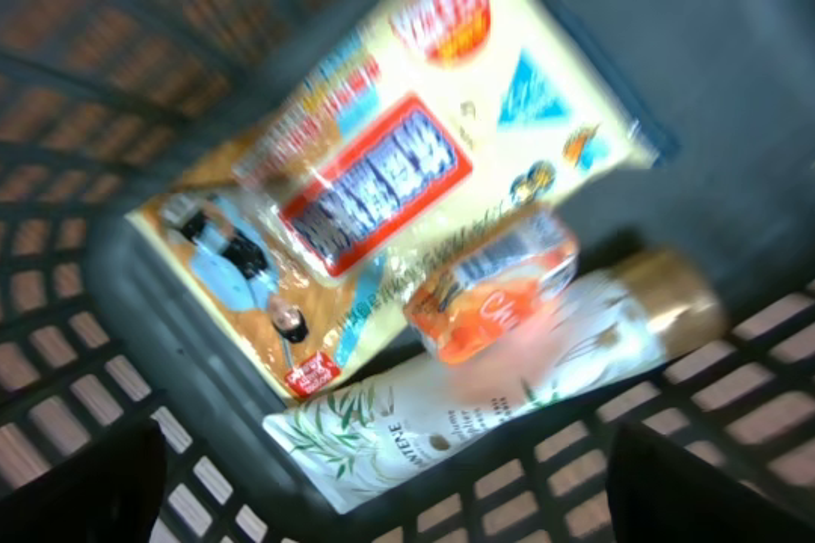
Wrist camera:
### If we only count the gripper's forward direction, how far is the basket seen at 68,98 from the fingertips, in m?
Approx. 0.11 m.

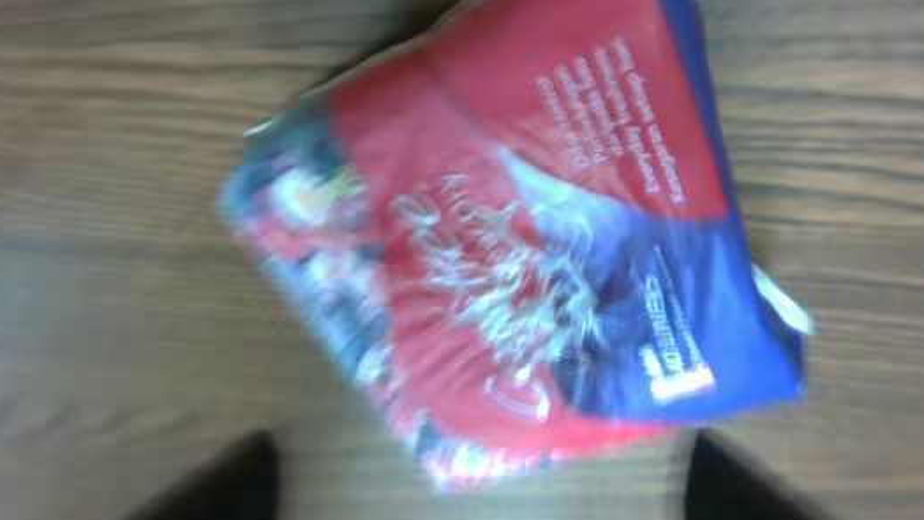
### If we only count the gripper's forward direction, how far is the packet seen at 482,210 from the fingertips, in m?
Approx. 0.05 m.

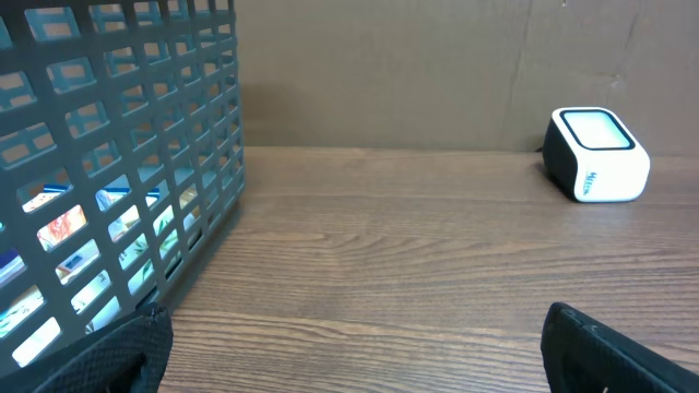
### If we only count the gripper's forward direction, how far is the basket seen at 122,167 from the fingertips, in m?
Approx. 0.12 m.

